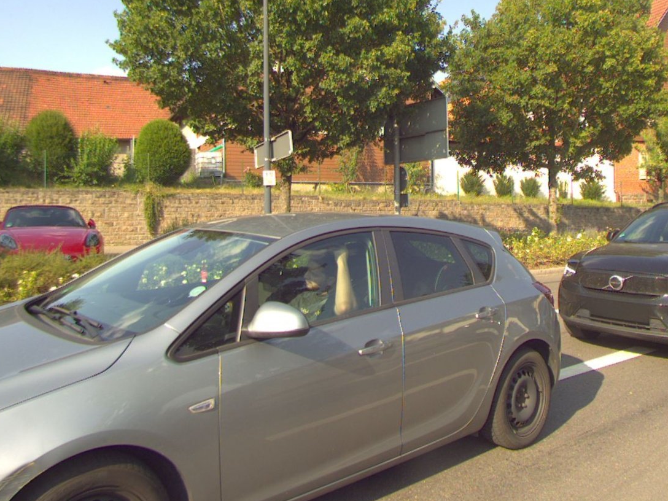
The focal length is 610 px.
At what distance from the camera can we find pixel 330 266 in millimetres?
3291

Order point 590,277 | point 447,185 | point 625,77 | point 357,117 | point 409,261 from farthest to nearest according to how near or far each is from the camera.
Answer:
point 447,185
point 625,77
point 357,117
point 590,277
point 409,261

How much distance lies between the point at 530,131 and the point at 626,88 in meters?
2.73

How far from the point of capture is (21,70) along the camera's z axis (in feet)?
133

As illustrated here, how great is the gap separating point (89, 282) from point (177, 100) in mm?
10991

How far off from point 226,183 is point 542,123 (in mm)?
13458

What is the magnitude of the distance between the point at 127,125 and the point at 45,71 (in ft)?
28.6

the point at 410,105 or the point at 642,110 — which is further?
the point at 642,110

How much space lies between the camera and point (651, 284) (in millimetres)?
5904

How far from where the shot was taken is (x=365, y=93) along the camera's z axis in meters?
12.7

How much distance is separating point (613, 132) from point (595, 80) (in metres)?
2.79

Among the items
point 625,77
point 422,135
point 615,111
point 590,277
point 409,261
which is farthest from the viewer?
point 615,111

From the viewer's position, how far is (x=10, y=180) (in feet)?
68.7

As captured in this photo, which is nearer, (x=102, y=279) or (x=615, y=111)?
(x=102, y=279)

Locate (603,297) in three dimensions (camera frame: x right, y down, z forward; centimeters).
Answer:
(282, 47, 635)

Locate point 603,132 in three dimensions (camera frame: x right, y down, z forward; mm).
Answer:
(8614, -3642, 19085)

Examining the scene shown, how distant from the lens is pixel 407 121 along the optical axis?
1513 centimetres

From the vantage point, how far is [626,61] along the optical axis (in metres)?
15.9

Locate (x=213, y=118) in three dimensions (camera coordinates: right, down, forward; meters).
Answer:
(-2.68, -2.85, 13.52)

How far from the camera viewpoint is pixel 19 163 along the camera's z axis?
21081mm

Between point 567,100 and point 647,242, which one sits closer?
point 647,242

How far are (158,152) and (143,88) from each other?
32.0 ft

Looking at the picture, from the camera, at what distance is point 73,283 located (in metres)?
3.56
